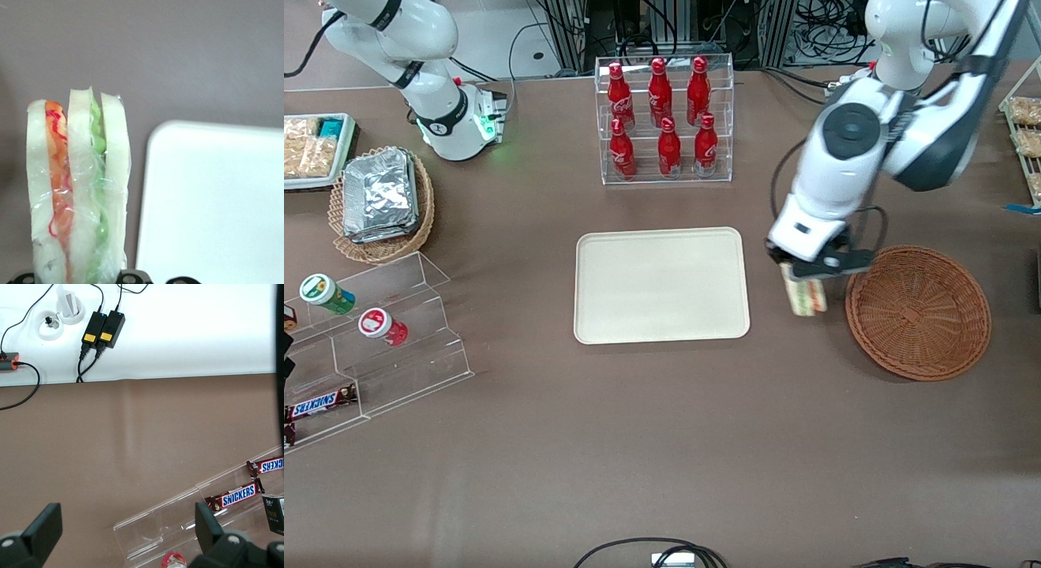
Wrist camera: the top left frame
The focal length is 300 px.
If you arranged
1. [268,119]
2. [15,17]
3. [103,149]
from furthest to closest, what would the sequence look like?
[268,119], [15,17], [103,149]

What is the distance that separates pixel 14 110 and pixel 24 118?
0.015 meters

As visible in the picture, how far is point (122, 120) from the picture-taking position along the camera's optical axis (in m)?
0.167

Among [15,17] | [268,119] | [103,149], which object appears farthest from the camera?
[268,119]

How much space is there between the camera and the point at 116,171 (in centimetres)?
14.8

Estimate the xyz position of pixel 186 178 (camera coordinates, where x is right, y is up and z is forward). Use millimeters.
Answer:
(54, -46, 377)

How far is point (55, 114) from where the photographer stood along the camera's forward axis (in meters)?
0.160

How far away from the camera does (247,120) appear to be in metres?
0.381

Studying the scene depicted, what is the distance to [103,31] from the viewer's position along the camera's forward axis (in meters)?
0.358

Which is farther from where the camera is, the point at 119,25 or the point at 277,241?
the point at 277,241

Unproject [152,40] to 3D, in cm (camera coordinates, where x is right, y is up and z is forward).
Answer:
(1.1, 11.9, 36.3)

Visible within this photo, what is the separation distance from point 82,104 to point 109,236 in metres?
0.077

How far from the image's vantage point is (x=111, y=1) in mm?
356

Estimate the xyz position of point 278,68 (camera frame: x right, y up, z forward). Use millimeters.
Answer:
(160, 87, 379)

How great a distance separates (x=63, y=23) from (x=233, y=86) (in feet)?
0.710

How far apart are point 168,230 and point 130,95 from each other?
0.577 ft

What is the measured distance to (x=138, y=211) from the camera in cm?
38.0

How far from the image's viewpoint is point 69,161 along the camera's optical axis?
0.142 meters

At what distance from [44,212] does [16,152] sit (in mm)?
263

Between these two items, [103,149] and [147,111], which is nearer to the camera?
[103,149]

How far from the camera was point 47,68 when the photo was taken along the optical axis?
0.355 metres

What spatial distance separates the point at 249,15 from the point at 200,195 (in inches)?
8.64
